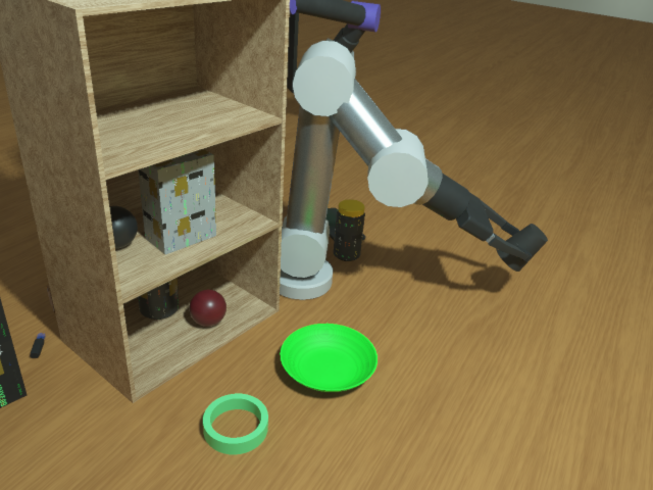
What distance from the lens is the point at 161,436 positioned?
2.877ft

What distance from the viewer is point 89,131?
27.43 inches

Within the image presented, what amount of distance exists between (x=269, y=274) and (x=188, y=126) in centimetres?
34.0

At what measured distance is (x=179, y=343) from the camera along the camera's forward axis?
1040 millimetres

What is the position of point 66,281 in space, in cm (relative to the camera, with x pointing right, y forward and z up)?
(-40.1, 91.6, -5.6)

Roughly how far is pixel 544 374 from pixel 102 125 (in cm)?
84.2

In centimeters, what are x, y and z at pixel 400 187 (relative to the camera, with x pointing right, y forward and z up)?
(12.3, 97.5, 9.6)

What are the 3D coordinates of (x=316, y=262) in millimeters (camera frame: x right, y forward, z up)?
(-19, 1142, -35)

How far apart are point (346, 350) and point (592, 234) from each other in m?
0.816

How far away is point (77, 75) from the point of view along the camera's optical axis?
2.190 ft

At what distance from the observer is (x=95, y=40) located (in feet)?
2.854

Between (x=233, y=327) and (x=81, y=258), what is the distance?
32.6cm

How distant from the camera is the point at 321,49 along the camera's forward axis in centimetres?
97.3

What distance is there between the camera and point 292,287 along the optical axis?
45.81 inches

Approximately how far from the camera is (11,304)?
1109 mm

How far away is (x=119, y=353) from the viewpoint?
34.89 inches

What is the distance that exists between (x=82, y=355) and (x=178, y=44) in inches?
21.41

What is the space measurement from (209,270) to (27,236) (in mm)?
429
